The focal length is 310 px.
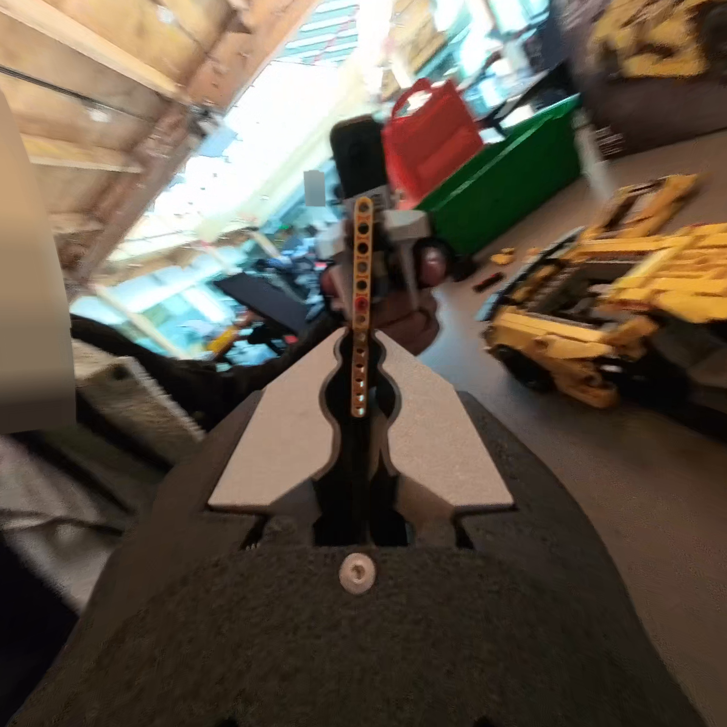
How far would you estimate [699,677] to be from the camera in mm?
106

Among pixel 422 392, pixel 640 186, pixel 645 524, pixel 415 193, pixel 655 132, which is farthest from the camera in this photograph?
pixel 415 193

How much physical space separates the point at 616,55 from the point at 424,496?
1.841ft

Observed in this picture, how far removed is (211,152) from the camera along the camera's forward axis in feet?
13.846

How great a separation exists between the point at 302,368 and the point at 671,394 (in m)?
0.196

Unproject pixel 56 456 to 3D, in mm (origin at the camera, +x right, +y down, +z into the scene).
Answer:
(-290, 88, 289)

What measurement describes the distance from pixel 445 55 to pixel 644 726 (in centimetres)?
649.1

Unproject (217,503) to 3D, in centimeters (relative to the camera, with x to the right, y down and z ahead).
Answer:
(-3.1, 2.9, 6.4)

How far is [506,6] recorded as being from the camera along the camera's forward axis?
143.20 inches

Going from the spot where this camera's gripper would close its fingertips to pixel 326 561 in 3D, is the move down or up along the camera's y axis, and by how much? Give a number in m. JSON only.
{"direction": "down", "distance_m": 0.048}

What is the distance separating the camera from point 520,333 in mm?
215

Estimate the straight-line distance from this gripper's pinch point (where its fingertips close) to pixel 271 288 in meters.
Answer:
1.374

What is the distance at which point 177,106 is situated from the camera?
3932 millimetres

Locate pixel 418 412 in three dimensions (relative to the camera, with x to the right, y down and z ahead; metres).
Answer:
(0.016, 0.014, 0.087)

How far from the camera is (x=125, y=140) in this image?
13.154 ft

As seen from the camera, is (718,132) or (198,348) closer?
(718,132)

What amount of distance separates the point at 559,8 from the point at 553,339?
480 millimetres

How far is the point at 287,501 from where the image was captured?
6.5 cm

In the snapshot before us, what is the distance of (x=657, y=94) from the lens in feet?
1.135

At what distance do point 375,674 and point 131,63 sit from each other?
193.50 inches

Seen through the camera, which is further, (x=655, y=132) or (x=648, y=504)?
(x=655, y=132)

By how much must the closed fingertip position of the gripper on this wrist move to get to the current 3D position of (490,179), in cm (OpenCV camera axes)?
(19.4, -26.4, 31.1)

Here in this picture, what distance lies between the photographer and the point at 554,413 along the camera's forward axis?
0.701 feet

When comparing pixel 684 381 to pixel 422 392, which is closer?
pixel 422 392

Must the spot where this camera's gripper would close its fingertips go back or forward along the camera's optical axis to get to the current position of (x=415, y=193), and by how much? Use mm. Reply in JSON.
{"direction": "forward", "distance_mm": 844}

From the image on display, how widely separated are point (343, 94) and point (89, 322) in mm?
6253

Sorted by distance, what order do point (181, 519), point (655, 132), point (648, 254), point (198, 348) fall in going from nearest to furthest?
point (181, 519)
point (648, 254)
point (655, 132)
point (198, 348)
